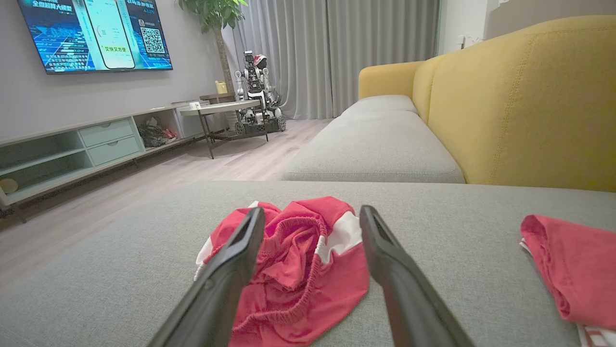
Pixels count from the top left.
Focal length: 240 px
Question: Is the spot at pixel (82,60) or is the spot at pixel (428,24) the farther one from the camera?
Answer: The spot at pixel (428,24) is more distant.

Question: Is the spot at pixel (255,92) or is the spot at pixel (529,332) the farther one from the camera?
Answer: The spot at pixel (255,92) is more distant.

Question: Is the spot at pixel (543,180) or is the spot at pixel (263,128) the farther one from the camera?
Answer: The spot at pixel (263,128) is more distant.

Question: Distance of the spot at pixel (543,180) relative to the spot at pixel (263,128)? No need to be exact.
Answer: roughly 2.8 m

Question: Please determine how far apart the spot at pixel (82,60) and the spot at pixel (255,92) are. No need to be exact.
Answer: They're about 1.7 m apart.

